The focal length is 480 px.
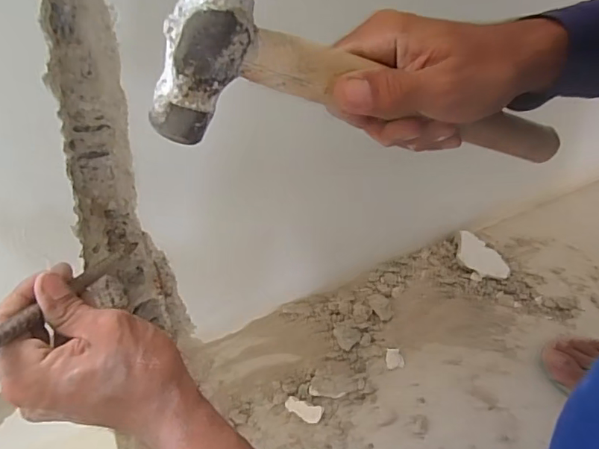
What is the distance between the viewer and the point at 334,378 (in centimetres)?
56.7

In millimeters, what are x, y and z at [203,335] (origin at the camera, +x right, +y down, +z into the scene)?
(-119, 138, 611)

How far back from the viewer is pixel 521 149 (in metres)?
0.383

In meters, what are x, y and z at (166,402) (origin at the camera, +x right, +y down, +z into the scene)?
(-0.082, 0.110, 0.305)

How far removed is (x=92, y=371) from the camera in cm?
29.7

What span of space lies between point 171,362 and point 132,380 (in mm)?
26

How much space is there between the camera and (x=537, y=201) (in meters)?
0.803

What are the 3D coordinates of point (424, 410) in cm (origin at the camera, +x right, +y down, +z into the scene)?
(14.4, 21.3, 54.8)

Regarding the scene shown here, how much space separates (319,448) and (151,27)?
0.436m

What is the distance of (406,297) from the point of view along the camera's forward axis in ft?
2.153

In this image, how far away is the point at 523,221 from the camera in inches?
30.85

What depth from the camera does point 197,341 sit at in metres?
0.619

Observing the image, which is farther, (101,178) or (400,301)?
(400,301)

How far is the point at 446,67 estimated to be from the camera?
0.876ft

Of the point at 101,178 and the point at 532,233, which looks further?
the point at 532,233

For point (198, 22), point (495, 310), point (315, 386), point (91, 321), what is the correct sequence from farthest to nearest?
point (495, 310), point (315, 386), point (91, 321), point (198, 22)

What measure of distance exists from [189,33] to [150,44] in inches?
6.53

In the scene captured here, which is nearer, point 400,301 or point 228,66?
point 228,66

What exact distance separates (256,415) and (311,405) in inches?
2.46

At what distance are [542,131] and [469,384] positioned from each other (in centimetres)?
32.8

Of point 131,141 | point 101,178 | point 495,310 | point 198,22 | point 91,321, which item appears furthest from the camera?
point 495,310

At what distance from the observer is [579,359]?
56.1 centimetres

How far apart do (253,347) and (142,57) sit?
0.376 meters
